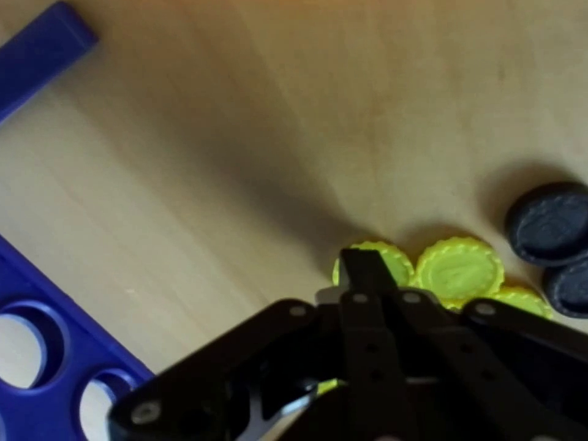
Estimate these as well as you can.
Prompt: How much is the distance from the yellow circle located at <401, 264> to the point at <35, 125> (millimeters)?
Response: 146

Prompt: How much is the distance from the point at <284, 117> to the point at <466, 91> (millimeters)?
Response: 57

Prompt: How much is the distance from the point at <315, 315> to the point at <140, 180> (millimeters)?
Response: 92

Prompt: How much is the distance from the point at <456, 69> to the point at <477, 44> (millimeters)?
Response: 8

Prompt: Find the distance between the point at <466, 91> and the camera. In millimeters, please.
Response: 138

Prompt: Find the distance between the yellow circle located at <401, 264> and the camera. In millimeters, please.
Response: 172

